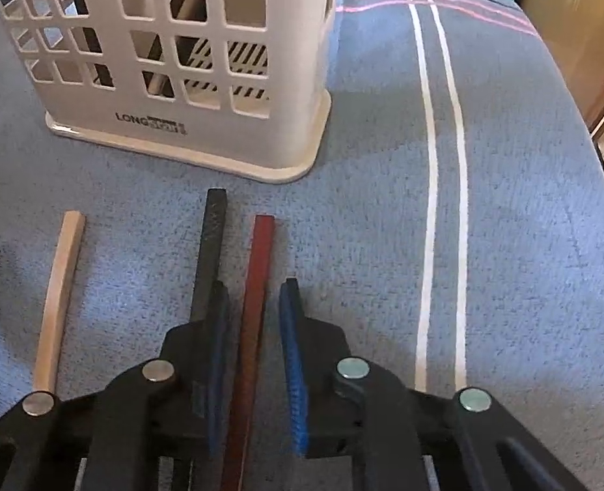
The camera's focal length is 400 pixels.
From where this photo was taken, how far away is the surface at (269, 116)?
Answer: 12.3 centimeters from the camera.
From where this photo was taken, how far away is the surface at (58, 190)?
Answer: 13.9 centimeters from the camera.
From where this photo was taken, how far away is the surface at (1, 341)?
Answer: 10.7 centimeters from the camera.
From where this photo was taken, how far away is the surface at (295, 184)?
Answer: 14.7 centimeters from the camera.
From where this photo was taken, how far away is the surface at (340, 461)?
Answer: 10.2 centimeters from the camera.
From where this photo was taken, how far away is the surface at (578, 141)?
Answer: 15.4 centimeters from the camera.
